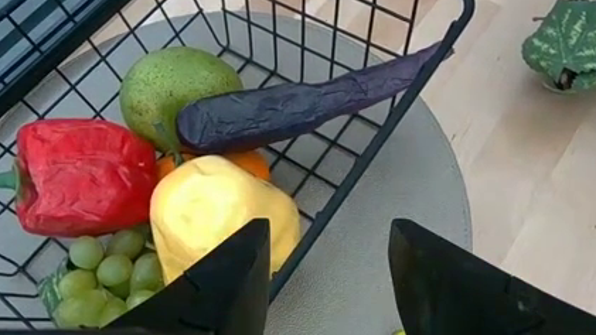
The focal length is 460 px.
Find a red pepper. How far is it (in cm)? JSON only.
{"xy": [82, 174], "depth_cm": 25.3}
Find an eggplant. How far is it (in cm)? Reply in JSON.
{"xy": [309, 105], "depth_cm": 27.7}
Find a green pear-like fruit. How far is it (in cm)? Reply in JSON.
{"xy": [174, 86], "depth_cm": 28.9}
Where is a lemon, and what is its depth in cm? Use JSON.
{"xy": [217, 208], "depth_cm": 20.3}
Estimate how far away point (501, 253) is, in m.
0.289
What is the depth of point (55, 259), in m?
0.326
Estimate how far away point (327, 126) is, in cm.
34.4
